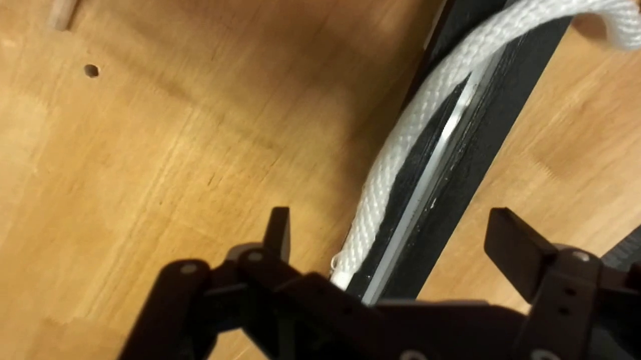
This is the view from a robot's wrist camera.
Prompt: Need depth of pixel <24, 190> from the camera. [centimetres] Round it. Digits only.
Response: 29

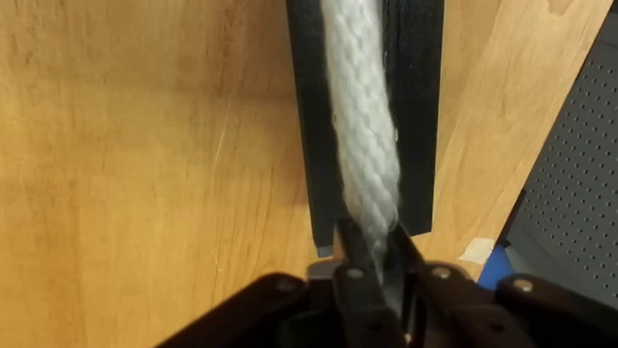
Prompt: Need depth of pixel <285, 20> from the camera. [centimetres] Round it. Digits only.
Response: 26

